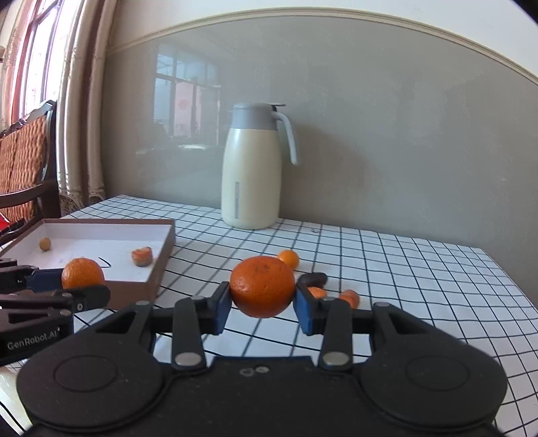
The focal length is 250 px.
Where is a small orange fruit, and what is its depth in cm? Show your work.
Location: (262, 282)
Edge pixels: (229, 286), (295, 286)
Apparent size = 295 - 229 = 66 px
Physical size ≈ 3.4 cm
Distance = focal length * physical size / apparent size = 250 * 3.4 / 66 = 12.9 cm
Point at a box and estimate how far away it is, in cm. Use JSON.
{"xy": [107, 241], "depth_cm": 43.8}
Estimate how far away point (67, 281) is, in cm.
15.0
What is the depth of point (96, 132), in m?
0.683
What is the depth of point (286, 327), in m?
0.281
